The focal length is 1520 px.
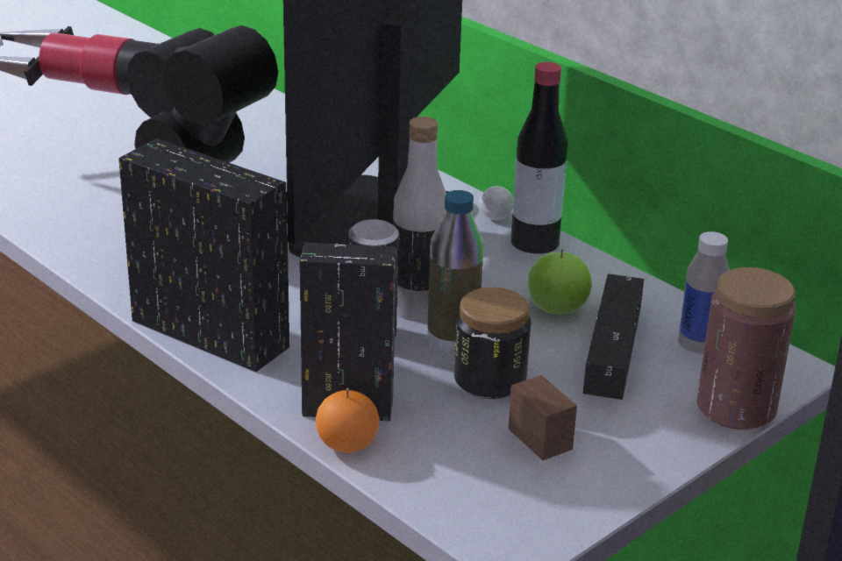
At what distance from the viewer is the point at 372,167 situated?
2033 millimetres

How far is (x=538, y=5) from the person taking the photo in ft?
14.16

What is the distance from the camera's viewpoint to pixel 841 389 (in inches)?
38.14

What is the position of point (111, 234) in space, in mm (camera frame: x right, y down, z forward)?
(-377, -56, 1859)

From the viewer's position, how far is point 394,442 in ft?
4.97

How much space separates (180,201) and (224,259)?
2.96 inches

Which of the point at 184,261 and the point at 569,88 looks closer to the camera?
the point at 184,261

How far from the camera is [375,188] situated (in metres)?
1.96

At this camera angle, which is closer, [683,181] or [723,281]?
[723,281]

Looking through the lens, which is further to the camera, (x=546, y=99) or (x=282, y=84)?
(x=282, y=84)

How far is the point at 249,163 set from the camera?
203.4 centimetres

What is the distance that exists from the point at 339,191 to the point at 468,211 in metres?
0.20

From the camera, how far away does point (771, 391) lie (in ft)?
5.01

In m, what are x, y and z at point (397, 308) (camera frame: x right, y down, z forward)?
(-0.026, 0.032, 1.713)

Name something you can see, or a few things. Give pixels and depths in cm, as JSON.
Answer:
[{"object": "jar", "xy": [746, 348], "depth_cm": 149.4}, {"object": "bottle", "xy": [540, 167], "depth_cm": 178.8}]

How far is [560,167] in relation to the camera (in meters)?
1.80

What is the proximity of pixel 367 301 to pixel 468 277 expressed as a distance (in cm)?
17.3

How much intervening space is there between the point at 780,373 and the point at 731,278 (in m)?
0.11
